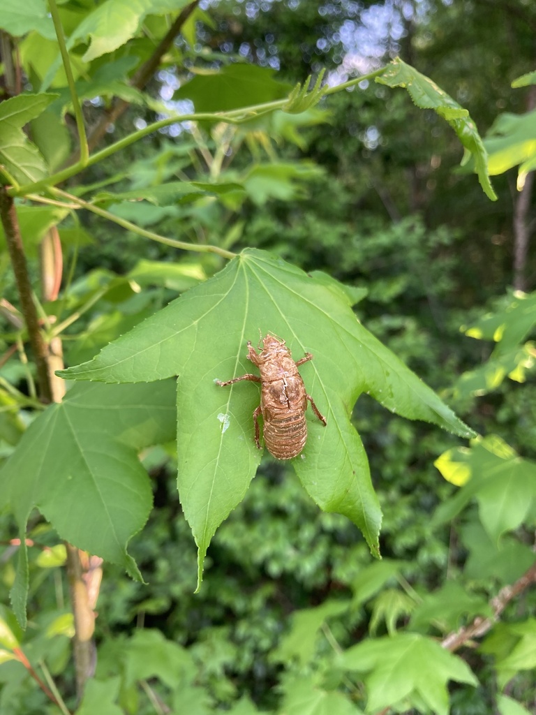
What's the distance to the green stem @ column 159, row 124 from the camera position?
approximately 13.4 centimetres
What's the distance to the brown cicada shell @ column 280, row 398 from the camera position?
approximately 13.4 centimetres
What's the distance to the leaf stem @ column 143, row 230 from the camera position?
approximately 14.8 centimetres
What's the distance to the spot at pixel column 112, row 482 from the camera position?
approximately 14.8 centimetres
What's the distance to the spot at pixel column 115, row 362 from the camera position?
approximately 12.3 centimetres
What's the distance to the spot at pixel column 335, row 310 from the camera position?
approximately 14.9 centimetres
